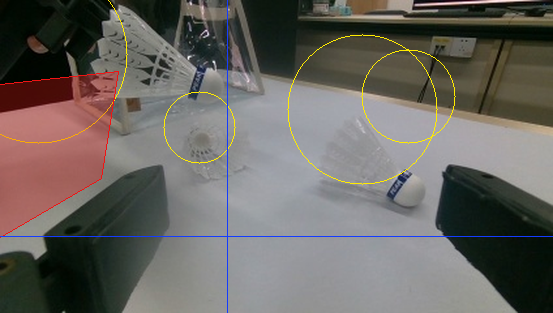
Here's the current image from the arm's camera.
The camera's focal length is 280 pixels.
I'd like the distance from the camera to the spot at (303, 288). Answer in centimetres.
around 16.2 cm
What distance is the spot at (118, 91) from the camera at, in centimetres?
around 20.4 cm
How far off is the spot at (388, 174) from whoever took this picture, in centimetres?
around 22.5 cm
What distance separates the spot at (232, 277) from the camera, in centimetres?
around 17.0 cm
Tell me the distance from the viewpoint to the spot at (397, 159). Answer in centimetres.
around 29.4 cm
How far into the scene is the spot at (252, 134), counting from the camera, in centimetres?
around 35.6 cm
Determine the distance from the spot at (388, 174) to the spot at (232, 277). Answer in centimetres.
around 14.0 cm
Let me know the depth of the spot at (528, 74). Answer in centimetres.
around 108.4 cm
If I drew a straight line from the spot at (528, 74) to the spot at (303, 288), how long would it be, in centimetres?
around 138.5 cm
